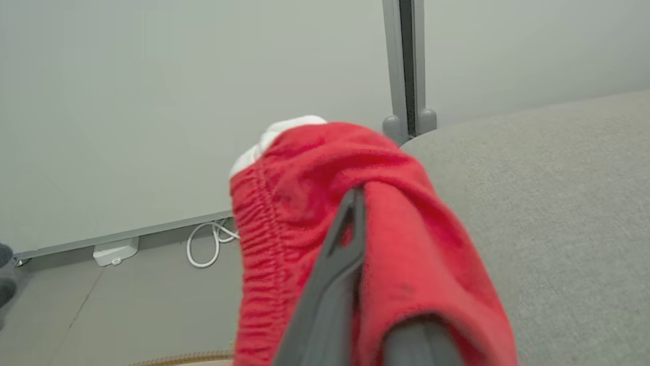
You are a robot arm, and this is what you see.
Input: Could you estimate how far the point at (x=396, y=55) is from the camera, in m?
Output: ~0.700 meters
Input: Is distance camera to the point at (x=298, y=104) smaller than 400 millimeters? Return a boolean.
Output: false
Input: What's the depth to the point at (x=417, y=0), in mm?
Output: ~640 millimeters
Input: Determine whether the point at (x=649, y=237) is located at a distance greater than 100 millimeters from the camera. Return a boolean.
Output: true
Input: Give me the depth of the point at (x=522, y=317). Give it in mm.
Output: ~243 millimeters
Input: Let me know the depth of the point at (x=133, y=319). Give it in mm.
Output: ~785 millimeters
